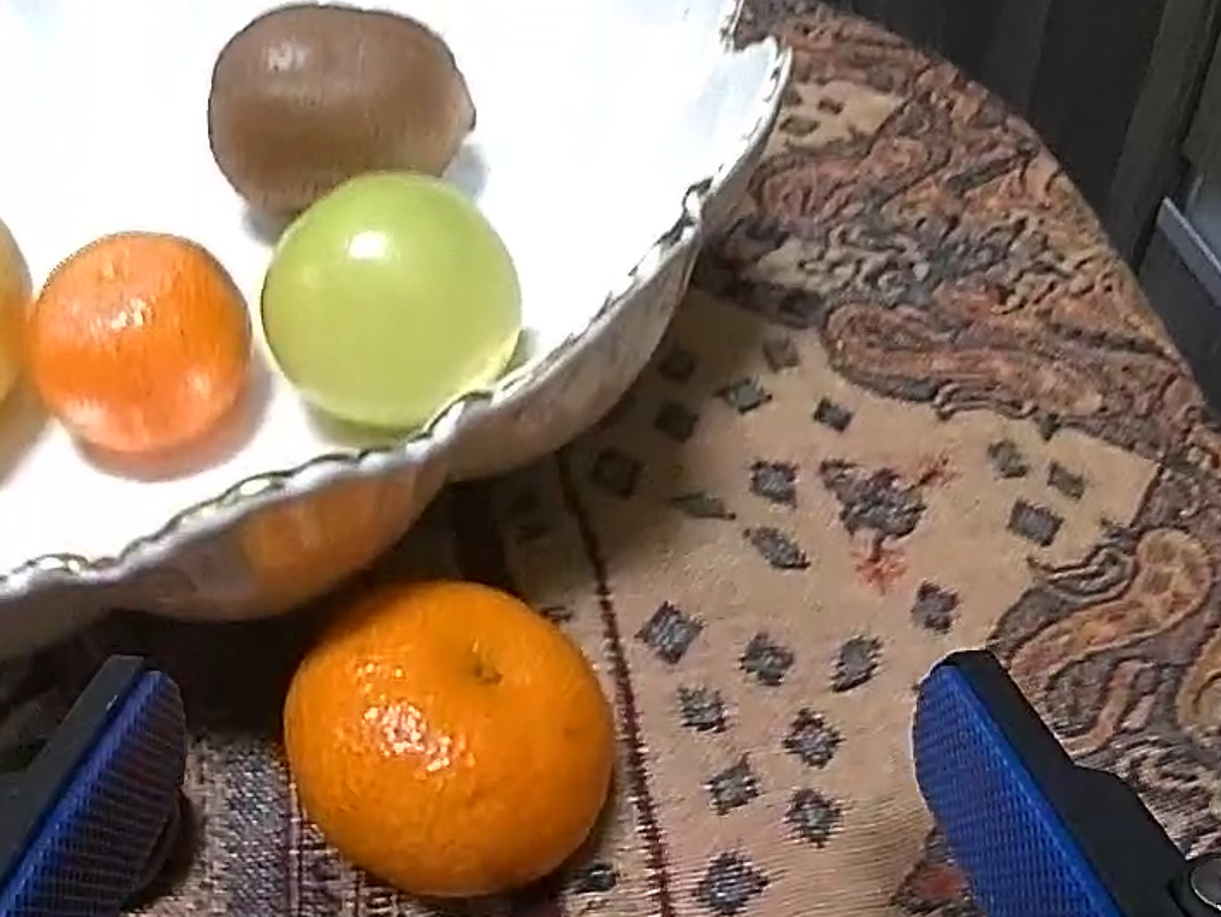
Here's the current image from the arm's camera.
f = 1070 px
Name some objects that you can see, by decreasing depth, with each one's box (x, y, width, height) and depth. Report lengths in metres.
brown kiwi: [208, 3, 268, 214], 0.227 m
green ball: [261, 172, 260, 262], 0.182 m

